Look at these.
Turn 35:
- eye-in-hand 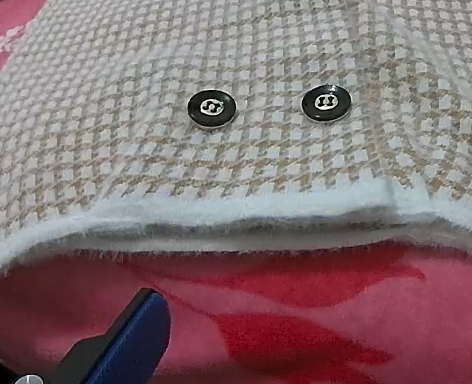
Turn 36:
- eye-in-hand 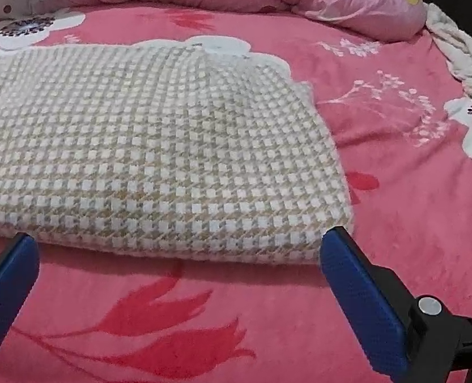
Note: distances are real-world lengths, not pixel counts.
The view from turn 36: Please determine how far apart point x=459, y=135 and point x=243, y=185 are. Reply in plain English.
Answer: approx 14.3 inches
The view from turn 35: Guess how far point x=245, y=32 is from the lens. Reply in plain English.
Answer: It's about 12.0 inches away.
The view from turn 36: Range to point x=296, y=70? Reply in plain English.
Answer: Somewhere near 19.3 inches.
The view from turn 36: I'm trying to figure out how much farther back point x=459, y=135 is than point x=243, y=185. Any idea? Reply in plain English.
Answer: About 6.3 inches.
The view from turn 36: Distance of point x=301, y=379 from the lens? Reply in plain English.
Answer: It's roughly 8.1 inches from the lens.
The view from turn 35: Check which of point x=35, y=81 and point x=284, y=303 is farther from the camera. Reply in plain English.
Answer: The farther one is point x=35, y=81.
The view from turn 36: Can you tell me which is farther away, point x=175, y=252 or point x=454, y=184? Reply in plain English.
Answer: It would be point x=454, y=184.
